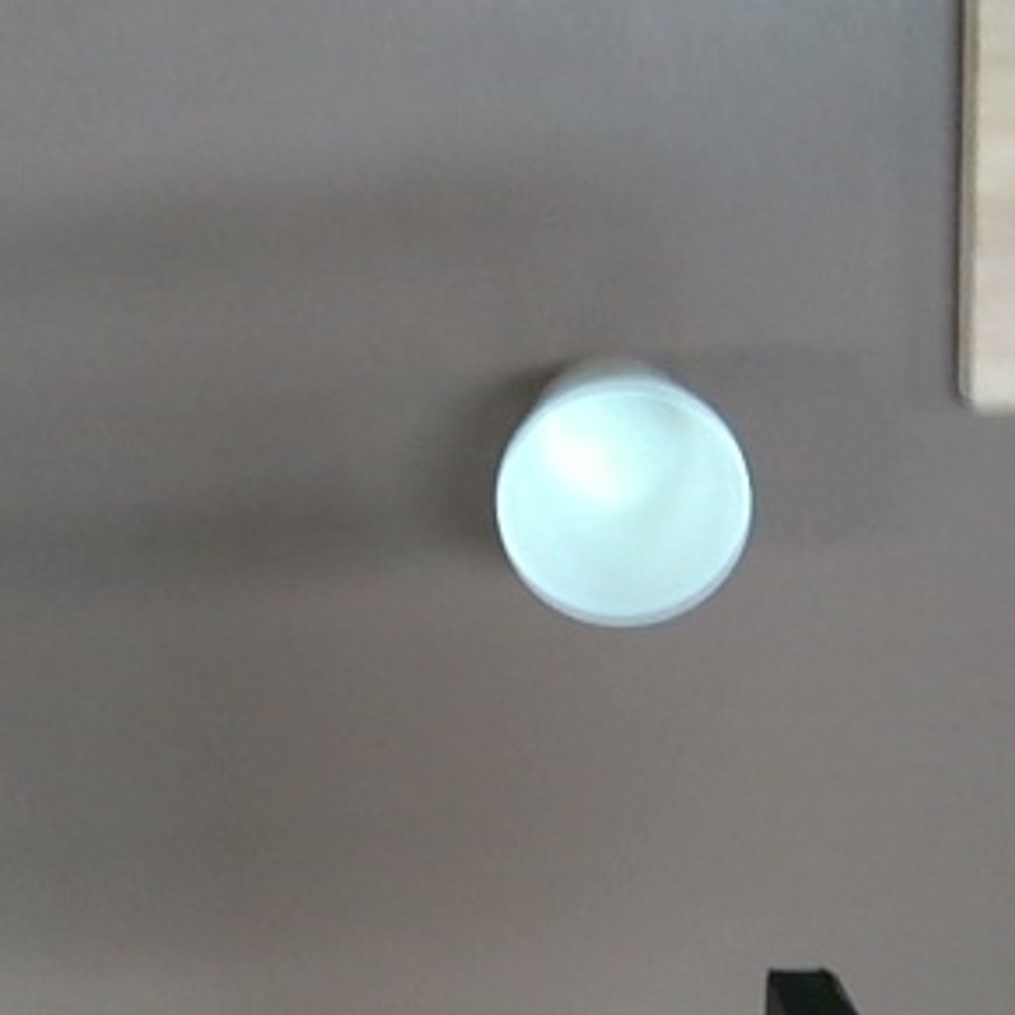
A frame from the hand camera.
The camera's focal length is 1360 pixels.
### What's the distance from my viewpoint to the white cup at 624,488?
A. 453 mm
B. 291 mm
A

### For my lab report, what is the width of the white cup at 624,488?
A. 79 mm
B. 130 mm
A

